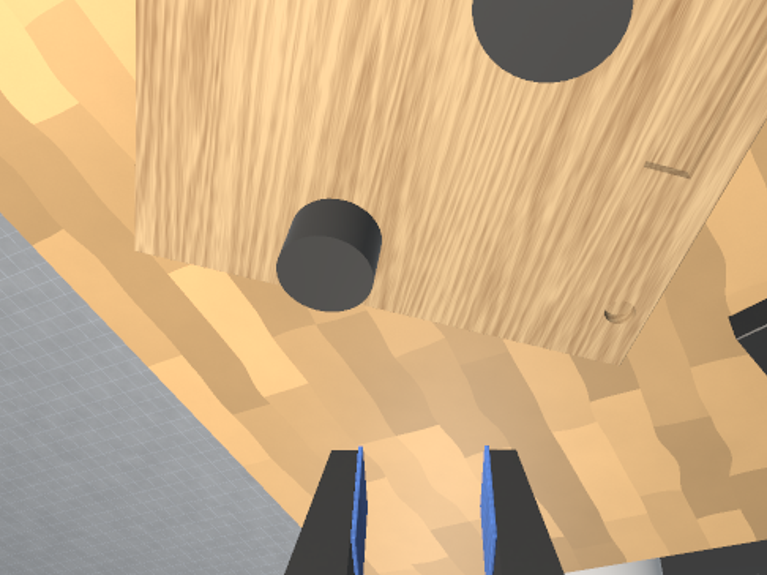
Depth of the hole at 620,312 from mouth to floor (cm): 0.5 centimeters
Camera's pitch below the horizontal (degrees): 49°
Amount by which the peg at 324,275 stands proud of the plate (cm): 2.2 centimeters
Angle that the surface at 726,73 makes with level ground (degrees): 0°
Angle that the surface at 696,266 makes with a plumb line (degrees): 90°
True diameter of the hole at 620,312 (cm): 1.2 centimeters
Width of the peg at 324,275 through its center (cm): 3.4 centimeters
